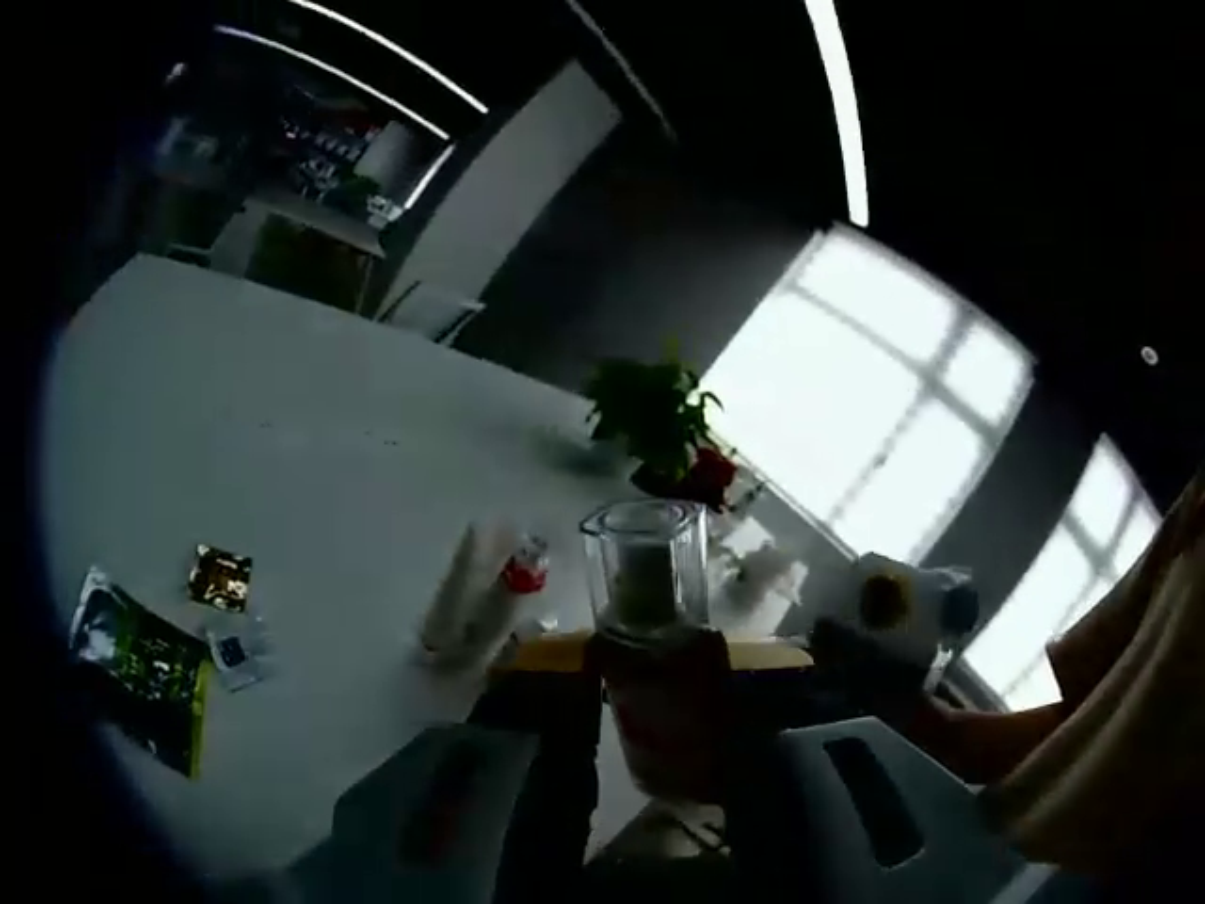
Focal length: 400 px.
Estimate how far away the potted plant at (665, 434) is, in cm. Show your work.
Real size ≈ 31.0 cm
Endpoints: (591, 437), (708, 433)
Size in pixels = sqrt((708 - 591)^2 + (437 - 433)^2) = 117 px
Distance from the camera = focal length * real size / size in pixels = 400 * 31.0 / 117 = 106.0 cm
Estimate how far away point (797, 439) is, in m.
2.197
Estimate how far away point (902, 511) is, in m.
1.867
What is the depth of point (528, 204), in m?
2.294
